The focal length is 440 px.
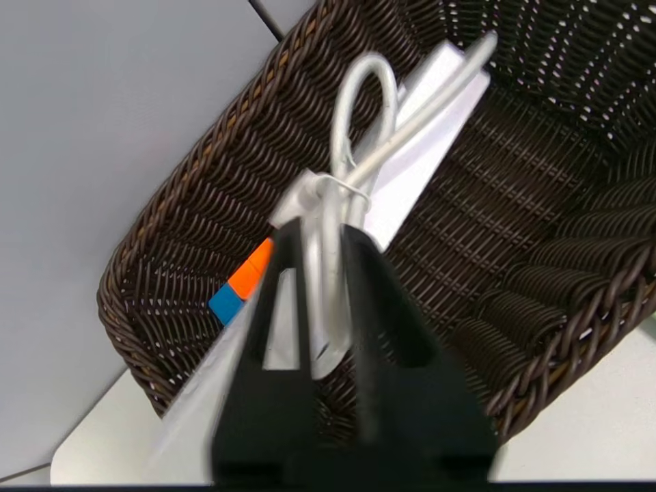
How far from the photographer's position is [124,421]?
1.209 feet

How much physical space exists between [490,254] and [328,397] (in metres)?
0.138

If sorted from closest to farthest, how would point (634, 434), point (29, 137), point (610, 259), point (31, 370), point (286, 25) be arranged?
1. point (29, 137)
2. point (610, 259)
3. point (286, 25)
4. point (634, 434)
5. point (31, 370)

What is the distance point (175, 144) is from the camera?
23.1 cm

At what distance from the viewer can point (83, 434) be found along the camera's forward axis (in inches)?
15.03

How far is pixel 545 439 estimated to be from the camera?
0.861 ft

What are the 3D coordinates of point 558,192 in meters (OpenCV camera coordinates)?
(0.135, -0.032, 0.271)

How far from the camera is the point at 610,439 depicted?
0.252m

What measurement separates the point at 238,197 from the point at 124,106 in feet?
0.303

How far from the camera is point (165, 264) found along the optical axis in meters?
0.267

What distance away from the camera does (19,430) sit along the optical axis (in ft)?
1.045

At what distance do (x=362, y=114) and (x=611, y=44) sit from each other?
5.26 inches

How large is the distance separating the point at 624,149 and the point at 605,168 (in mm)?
14

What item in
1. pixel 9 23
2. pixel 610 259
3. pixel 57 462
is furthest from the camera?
pixel 57 462

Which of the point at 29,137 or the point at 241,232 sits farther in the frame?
the point at 241,232

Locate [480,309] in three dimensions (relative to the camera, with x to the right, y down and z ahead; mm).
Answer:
(88, 37, 265)

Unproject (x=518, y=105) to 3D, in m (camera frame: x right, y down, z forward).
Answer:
(0.118, -0.088, 0.285)

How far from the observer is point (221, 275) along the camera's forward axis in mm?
308

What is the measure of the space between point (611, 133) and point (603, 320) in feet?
0.434

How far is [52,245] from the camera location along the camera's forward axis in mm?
218

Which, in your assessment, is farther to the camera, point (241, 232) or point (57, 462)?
point (57, 462)

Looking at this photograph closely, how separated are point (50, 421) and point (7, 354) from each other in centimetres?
13.0

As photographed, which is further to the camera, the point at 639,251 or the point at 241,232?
the point at 241,232
